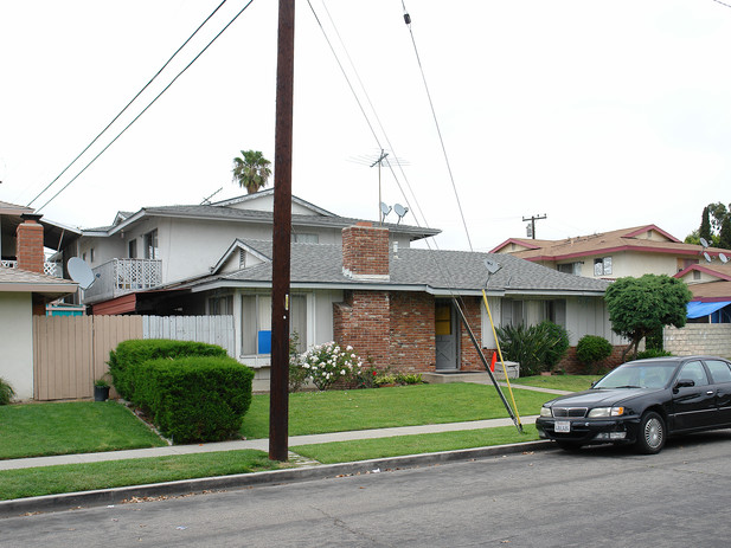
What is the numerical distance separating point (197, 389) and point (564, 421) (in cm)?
588

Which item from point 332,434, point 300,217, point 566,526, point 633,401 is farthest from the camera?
point 300,217

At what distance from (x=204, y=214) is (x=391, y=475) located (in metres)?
18.4

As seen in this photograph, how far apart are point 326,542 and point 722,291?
1361 inches

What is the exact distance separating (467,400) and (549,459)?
19.3 ft

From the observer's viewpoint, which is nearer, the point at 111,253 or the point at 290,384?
the point at 290,384

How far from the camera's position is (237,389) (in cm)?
1184

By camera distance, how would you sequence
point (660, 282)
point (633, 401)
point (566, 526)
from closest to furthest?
point (566, 526) → point (633, 401) → point (660, 282)

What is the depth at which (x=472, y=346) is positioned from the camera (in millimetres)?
22497

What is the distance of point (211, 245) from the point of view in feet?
88.9

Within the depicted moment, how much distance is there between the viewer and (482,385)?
19.5 m

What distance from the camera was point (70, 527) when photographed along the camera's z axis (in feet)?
23.7

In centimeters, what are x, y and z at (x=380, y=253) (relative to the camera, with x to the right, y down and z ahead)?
(46, -60, 2091)

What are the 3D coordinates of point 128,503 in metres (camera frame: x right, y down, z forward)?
(-2.81, 2.73, 8.29)

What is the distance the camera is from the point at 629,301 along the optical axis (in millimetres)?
22868

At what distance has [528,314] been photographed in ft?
79.0

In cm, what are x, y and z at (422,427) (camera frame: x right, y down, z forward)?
(108, 294, 1331)

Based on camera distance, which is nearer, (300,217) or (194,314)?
(194,314)

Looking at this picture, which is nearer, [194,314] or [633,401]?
[633,401]

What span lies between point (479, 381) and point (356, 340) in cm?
394

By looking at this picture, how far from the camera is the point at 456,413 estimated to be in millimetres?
14795

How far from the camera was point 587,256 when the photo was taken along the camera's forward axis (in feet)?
140

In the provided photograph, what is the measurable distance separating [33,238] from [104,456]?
1004 centimetres
